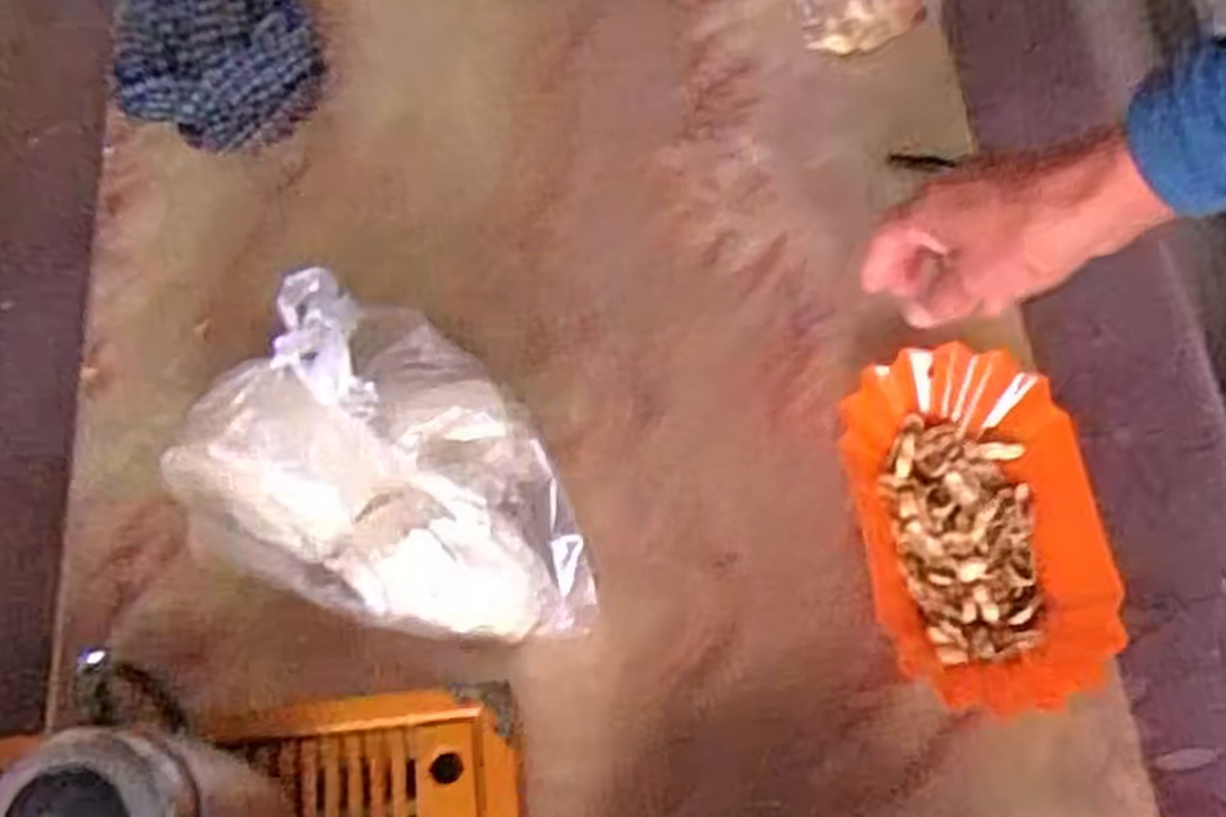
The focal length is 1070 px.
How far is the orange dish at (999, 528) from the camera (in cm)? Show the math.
Edge pixels: (928, 345), (1033, 711)
Physical span: about 21.9 cm
Span in the image = sqrt((1033 - 928)^2 + (711 - 345)^2) = 381 px
Depth = focal length * physical span / span in the image = 1070 * 21.9 / 381 = 61.5 cm
